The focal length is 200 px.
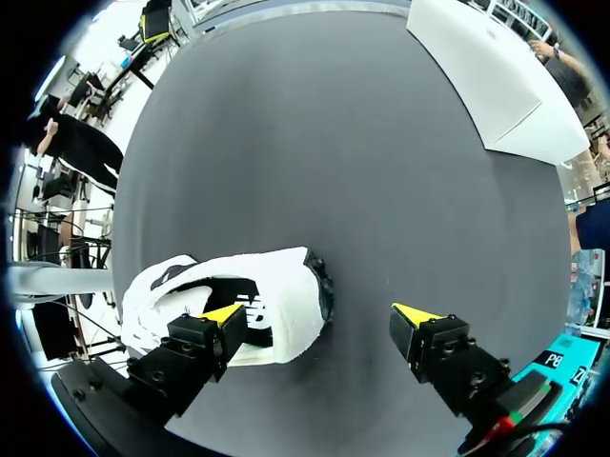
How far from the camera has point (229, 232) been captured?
21.2 centimetres

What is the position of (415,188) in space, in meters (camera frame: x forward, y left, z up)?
(0.201, -0.107, 0.051)

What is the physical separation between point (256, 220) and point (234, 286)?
0.256 ft

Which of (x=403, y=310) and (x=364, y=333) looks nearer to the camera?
(x=403, y=310)

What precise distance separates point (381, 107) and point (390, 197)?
12.9cm

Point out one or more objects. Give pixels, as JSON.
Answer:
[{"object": "shoebox", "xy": [496, 77]}]

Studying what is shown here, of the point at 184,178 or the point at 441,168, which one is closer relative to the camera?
the point at 441,168

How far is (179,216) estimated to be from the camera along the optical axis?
8.69 inches

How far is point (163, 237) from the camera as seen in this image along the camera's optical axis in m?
0.22

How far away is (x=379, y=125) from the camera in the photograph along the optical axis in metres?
0.21

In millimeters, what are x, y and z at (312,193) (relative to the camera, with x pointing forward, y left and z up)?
(209, 8, 43)

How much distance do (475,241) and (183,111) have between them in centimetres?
49.4

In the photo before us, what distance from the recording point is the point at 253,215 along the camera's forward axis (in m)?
0.21

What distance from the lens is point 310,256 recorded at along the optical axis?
0.613ft

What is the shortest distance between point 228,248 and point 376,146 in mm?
207

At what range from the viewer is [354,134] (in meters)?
0.21

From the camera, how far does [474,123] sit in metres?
0.20
